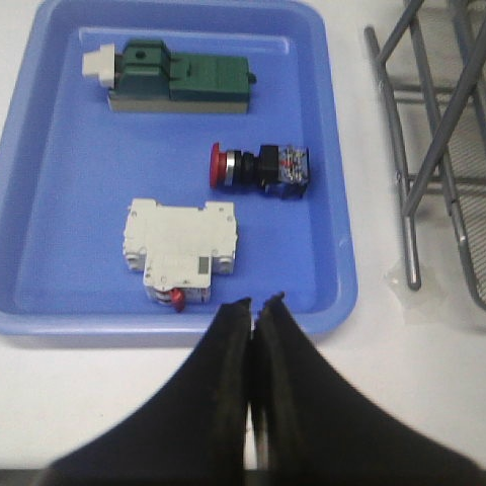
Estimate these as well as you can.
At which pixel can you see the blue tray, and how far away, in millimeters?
column 48, row 182, 380 mm
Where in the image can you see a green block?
column 183, row 75
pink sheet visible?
No
